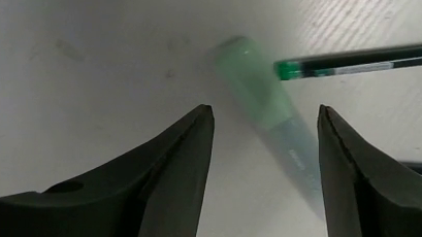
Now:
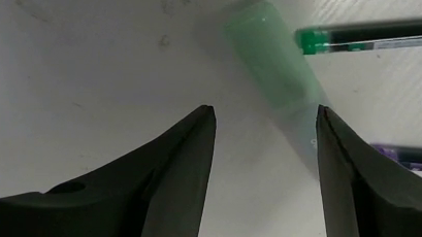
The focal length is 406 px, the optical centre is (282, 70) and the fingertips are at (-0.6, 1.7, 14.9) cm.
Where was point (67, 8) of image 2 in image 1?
[95, 49]
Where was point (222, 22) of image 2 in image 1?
[214, 56]
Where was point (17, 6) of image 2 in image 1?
[56, 48]
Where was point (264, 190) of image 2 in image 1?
[255, 201]
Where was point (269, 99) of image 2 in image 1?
[254, 118]
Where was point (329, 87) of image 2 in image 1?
[302, 108]
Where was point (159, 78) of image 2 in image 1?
[165, 104]
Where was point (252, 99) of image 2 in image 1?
[240, 119]
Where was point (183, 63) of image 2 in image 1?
[184, 90]
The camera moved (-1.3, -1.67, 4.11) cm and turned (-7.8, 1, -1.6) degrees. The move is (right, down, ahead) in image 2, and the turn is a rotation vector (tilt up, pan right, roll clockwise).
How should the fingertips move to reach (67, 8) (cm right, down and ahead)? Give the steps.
In image 1: (95, 49)
Lens distortion: small
Without the rotation = (95, 49) rotated by (7.8, -1, 1.6) degrees = (84, -13)
Disparity in y = -13 − 8 = -21 px
Pixels from centre = -13 − 70 = -83 px
Depth = (focal length × move down − pixels from centre × move ahead) / disparity = (406 × (-1.67) − (-83) × 4.11) / (-21) = (-678.02 − (-341.13)) / (-21) = -336.89 / (-21) = 16.0 cm
Right of the camera = (x − centre x) × depth / focal length = (67 − 282) × 16.0 / 406 = -8.5 cm
Down from the camera = (y − centre y) × depth / focal length = (8 − 70) × 16.0 / 406 = -2.4 cm
Offset = (right, down, depth) − fingertips = (-8.5, -2.4, 16.0) − (-0.6, 1.7, 14.9) = (-7.9, -4.1, 1.1) cm
Would the fingertips close on that exact spot? no
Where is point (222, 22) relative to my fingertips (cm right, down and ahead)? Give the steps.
In image 1: (214, 56)
Lens distortion: small
Without the rotation = (214, 56) rotated by (7.8, -1, 1.6) degrees = (207, -2)
Disparity in y = -2 − 22 = -24 px
Pixels from centre = -2 − 70 = -72 px
Depth = (focal length × move down − pixels from centre × move ahead) / disparity = (406 × (-1.67) − (-72) × 4.11) / (-24) = (-678.02 − (-295.92)) / (-24) = -382.1 / (-24) = 15.9 cm
Right of the camera = (x − centre x) × depth / focal length = (222 − 282) × 15.9 / 406 = -2.3 cm
Down from the camera = (y − centre y) × depth / focal length = (22 − 70) × 15.9 / 406 = -1.9 cm
Offset = (right, down, depth) − fingertips = (-2.3, -1.9, 15.9) − (-0.6, 1.7, 14.9) = (-1.7, -3.6, 1.0) cm
Would the fingertips close on that exact spot? no
